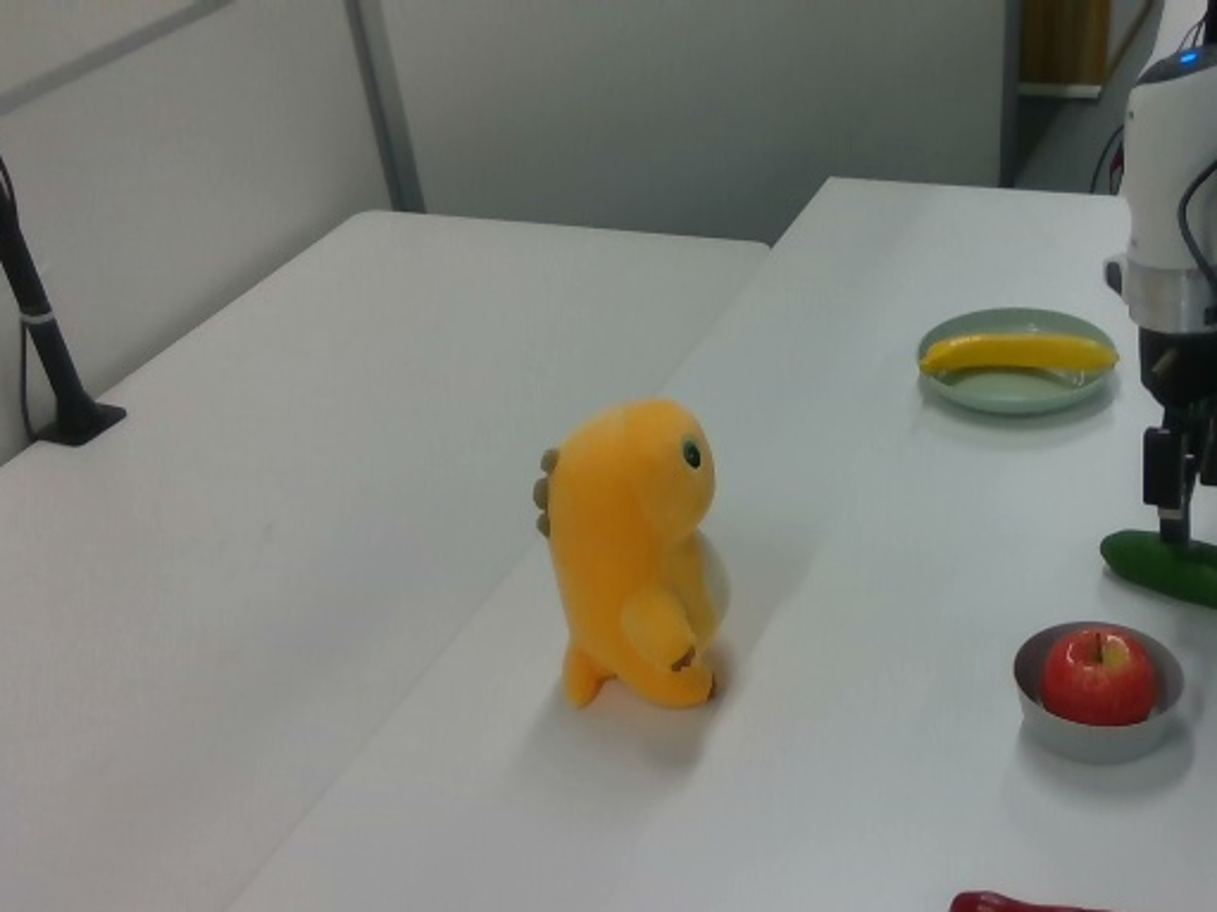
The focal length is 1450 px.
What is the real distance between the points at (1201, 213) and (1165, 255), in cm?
3.8
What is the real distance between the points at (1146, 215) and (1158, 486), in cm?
20.5
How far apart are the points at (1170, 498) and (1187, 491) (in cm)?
2.0
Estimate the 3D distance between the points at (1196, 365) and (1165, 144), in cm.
16.3
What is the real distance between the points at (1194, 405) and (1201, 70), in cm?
24.1
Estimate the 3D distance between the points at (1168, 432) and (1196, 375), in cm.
4.5
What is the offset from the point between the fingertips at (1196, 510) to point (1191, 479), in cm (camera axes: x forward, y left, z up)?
-6.4, 2.3, 2.0
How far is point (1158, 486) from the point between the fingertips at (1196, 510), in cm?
7.3
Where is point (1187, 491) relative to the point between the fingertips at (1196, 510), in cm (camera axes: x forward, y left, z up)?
-6.7, 2.8, 1.1
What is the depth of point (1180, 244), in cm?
99.2
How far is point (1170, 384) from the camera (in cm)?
105.5
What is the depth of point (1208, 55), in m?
0.956
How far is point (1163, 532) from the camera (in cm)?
110.1
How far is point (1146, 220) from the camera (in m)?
0.999
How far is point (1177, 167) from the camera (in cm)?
96.2
